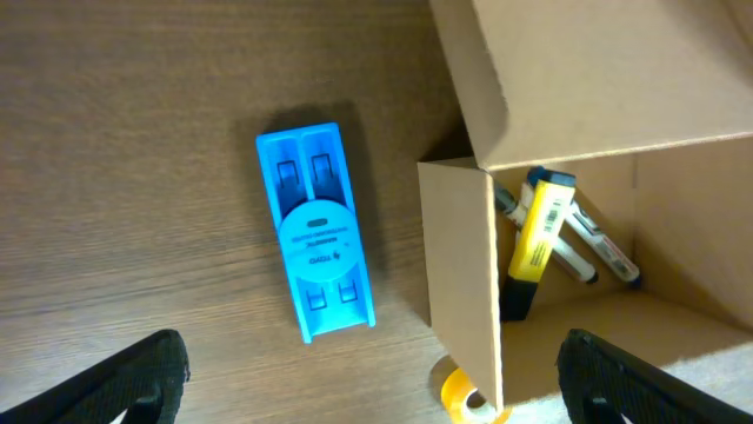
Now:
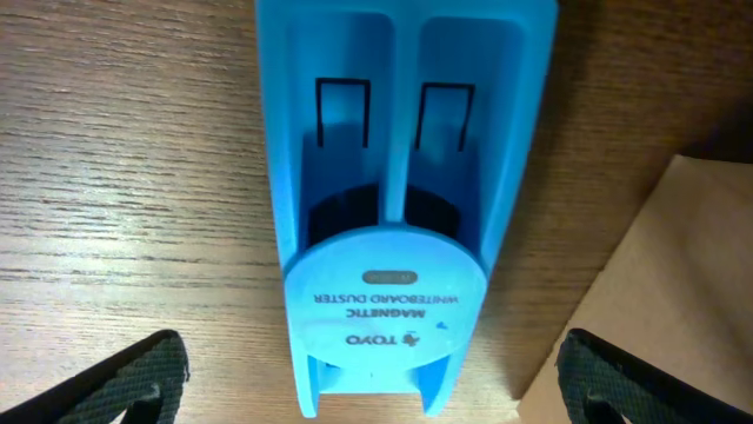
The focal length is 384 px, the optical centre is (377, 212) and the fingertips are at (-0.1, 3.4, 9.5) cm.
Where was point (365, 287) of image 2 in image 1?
[309, 230]
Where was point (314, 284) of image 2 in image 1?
[290, 233]
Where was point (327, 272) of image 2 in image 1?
[294, 226]
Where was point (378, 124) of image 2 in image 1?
[300, 173]
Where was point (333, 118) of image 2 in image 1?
[285, 175]
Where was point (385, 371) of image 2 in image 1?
[331, 278]
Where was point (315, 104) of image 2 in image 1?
[278, 172]
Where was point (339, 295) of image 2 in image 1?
[301, 236]
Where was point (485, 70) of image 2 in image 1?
[329, 148]
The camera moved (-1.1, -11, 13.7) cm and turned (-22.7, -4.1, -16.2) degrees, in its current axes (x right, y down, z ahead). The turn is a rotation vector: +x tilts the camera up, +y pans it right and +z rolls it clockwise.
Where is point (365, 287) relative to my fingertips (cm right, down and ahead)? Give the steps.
Same point in image 1: (309, 230)
Lens distortion: small
With the camera's turn undone = (309, 230) rotated by (22.7, 4.1, 16.2) degrees = (353, 57)
Shift in y = 57 - 287 = -230 px
Pixels from centre = 57 - 212 = -155 px
Depth = (focal length · move down - pixels from centre · move ahead) / shift = (384 · (-11) - (-155) · 13.7) / (-230) = (-4224 - (-2123.5)) / (-230) = -2100.5 / (-230) = 9.1 cm
Right of the camera = (x - centre x) · depth / focal length = (365 - 377) · 9.1 / 384 = -0.3 cm
Down from the camera = (y - centre y) · depth / focal length = (287 - 212) · 9.1 / 384 = 1.8 cm
From the fingertips = (right, down, depth) - fingertips = (-0.3, 1.8, 9.1) - (-0.1, 3.4, 9.5) = (-0.2, -1.6, -0.4) cm
Between the fingers? maybe
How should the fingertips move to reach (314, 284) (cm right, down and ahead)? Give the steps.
Same point in image 1: (290, 233)
Lens distortion: small
With the camera's turn undone = (290, 233) rotated by (22.7, 4.1, 16.2) degrees = (333, 55)
Shift in y = 55 - 284 = -229 px
Pixels from centre = 55 - 212 = -157 px
Depth = (focal length · move down - pixels from centre · move ahead) / shift = (384 · (-11) - (-157) · 13.7) / (-229) = (-4224 - (-2150.9)) / (-229) = -2073.1 / (-229) = 9.1 cm
Right of the camera = (x - centre x) · depth / focal length = (314 - 377) · 9.1 / 384 = -1.5 cm
Down from the camera = (y - centre y) · depth / focal length = (284 - 212) · 9.1 / 384 = 1.7 cm
From the fingertips = (right, down, depth) - fingertips = (-1.5, 1.7, 9.1) - (-0.1, 3.4, 9.5) = (-1.4, -1.7, -0.4) cm
Between the fingers? maybe
